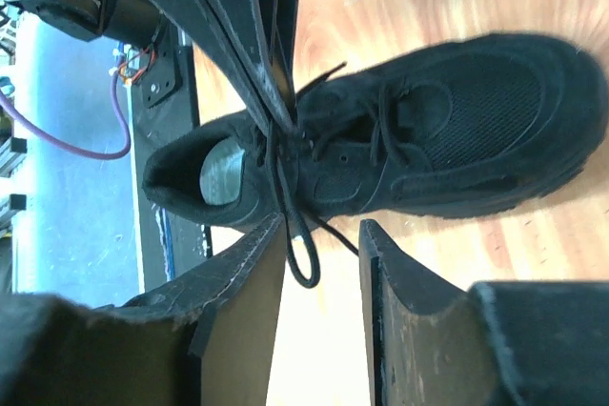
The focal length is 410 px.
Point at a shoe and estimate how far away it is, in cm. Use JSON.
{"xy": [452, 133], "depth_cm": 19.1}
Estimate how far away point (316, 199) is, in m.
0.223
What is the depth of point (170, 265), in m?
0.441
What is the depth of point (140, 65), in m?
0.512
